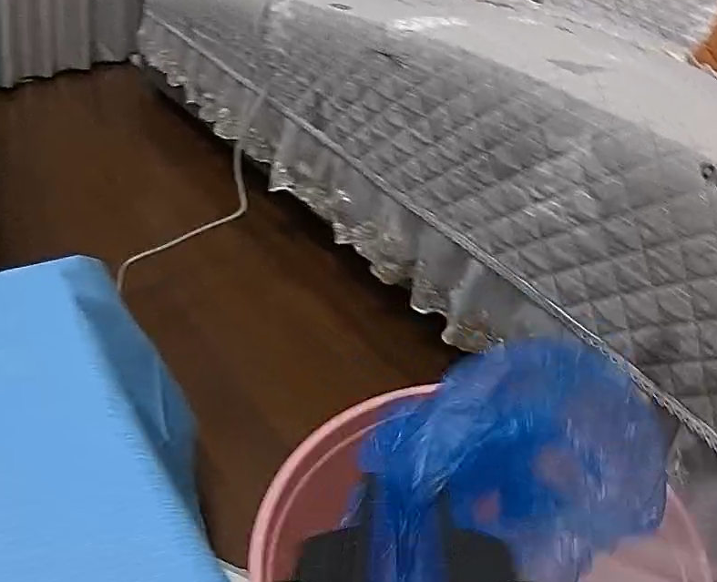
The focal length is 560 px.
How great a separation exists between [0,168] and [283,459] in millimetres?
1141

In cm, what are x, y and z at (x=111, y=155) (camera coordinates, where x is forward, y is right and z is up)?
(126.8, -61.1, 34.4)

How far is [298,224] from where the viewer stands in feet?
3.452

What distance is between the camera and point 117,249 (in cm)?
94.9

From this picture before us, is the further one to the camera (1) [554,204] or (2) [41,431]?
(1) [554,204]

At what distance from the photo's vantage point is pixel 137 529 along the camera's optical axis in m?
0.211

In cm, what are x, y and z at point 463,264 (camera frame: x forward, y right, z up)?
(66.7, 12.5, 3.3)

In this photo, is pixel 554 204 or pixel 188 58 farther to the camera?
pixel 188 58

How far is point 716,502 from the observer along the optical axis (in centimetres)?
43.4

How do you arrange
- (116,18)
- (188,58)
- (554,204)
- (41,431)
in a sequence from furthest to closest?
(116,18), (188,58), (554,204), (41,431)

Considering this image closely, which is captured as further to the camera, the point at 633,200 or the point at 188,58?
the point at 188,58

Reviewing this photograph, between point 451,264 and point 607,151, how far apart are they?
0.265 meters

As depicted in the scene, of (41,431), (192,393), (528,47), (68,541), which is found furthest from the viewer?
(192,393)

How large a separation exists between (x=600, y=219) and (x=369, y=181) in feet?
1.188

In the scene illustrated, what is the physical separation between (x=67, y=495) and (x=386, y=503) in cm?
18.5

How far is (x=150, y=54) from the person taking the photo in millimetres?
1421

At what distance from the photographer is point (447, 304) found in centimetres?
71.9

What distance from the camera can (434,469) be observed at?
0.358 ft

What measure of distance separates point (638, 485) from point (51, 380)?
28.3 cm

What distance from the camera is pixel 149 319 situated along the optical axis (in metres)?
0.801

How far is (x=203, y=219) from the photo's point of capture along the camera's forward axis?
41.14 inches

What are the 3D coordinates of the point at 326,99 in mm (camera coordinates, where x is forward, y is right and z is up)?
(798, -50, 284)

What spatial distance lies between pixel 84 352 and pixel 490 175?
17.76 inches
